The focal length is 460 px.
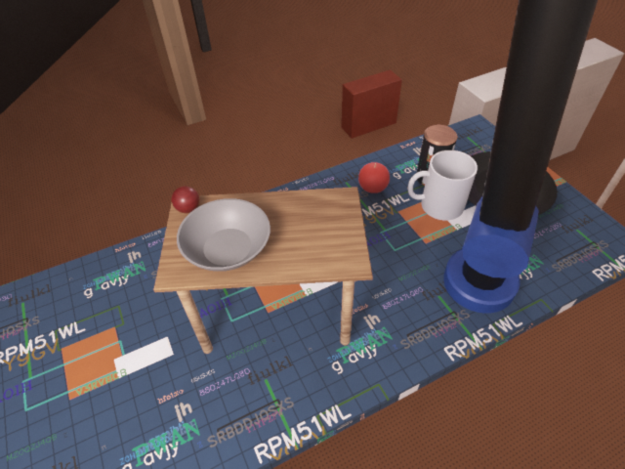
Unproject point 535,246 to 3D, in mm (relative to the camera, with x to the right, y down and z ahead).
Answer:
(431, 24, 891)

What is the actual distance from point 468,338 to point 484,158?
458mm

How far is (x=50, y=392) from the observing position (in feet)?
2.38

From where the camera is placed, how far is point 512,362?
5.633ft

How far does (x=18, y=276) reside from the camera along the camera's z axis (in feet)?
6.66

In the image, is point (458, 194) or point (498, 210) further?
point (458, 194)

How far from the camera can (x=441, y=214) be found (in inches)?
36.60

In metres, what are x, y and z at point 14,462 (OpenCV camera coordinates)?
(-0.427, 0.326, 0.659)

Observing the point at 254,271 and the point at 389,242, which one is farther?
the point at 389,242

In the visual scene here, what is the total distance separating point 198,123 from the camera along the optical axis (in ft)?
8.95

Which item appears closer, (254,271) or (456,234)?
(254,271)

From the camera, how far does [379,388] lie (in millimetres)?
717

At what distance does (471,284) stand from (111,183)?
2115mm

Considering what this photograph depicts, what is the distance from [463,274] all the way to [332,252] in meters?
0.30

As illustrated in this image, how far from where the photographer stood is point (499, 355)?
173.6 centimetres

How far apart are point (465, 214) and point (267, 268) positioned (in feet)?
1.67

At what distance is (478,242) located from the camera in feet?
2.28

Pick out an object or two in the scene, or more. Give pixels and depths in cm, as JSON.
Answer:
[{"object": "bowl", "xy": [223, 234], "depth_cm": 65.2}, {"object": "ball", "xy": [185, 199], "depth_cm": 65.8}, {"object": "mug", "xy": [444, 191], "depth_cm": 88.3}]
